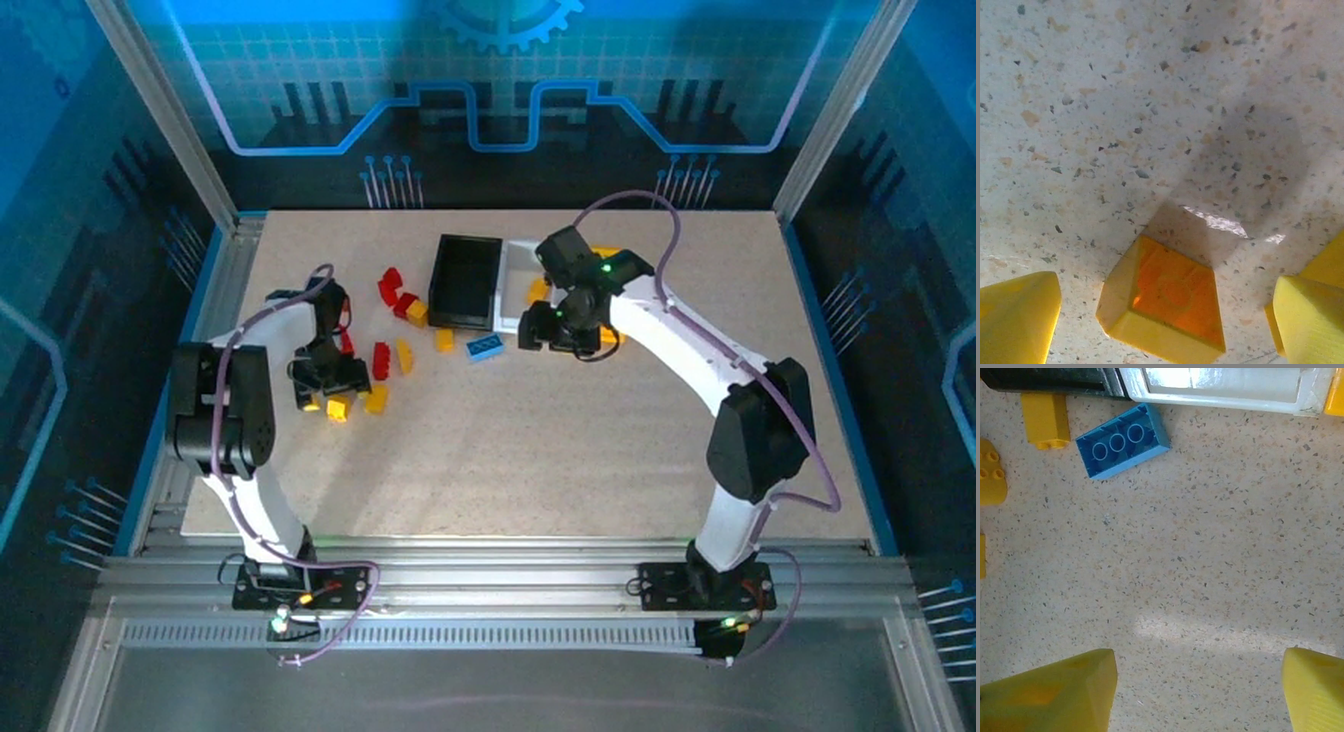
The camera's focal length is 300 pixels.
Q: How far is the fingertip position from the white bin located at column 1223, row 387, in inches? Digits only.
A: 6.0
